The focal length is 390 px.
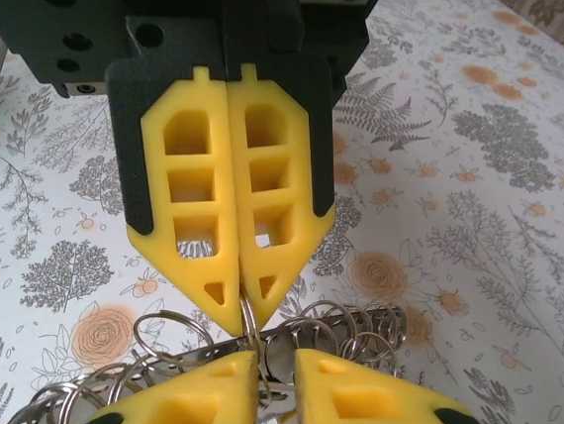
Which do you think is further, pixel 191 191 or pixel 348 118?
pixel 348 118

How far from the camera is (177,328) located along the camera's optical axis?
0.829ft

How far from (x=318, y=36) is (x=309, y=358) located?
3.71 inches

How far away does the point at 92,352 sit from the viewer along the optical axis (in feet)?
0.787

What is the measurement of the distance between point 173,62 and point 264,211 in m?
0.040

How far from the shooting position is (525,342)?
260 mm

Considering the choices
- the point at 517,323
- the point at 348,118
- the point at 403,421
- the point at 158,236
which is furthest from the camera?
the point at 348,118

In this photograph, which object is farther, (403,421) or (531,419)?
(531,419)

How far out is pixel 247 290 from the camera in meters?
0.096

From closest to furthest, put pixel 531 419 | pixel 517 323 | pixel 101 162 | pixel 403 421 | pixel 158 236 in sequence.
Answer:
pixel 403 421 < pixel 158 236 < pixel 531 419 < pixel 517 323 < pixel 101 162

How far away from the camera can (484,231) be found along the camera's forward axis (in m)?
0.319

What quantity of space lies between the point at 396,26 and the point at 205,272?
557 mm

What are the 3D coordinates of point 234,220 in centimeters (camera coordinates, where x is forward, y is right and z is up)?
(9.2, -1.1, -0.2)

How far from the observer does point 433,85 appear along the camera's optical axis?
0.453m

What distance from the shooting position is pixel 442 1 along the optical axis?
0.604 m

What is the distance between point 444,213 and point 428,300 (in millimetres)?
88

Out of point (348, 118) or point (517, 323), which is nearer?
point (517, 323)

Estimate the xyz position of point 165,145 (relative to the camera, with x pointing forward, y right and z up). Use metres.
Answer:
(0.089, -0.027, 0.016)

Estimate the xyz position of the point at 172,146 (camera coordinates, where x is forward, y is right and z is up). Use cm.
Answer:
(9.4, -2.7, 1.6)

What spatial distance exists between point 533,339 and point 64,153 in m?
0.409

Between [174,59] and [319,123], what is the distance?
0.121 ft

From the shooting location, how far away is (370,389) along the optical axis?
7.0cm

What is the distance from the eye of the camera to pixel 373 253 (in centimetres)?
29.9
